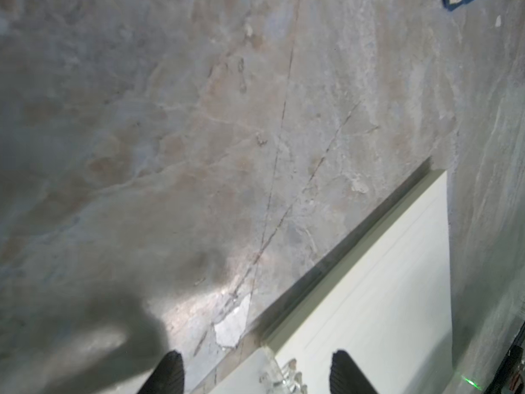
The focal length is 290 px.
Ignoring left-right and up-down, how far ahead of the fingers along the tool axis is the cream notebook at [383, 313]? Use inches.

approximately 2.7 in

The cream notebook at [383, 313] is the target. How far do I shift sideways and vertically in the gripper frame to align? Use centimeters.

right: 8.0 cm, down: 5.4 cm

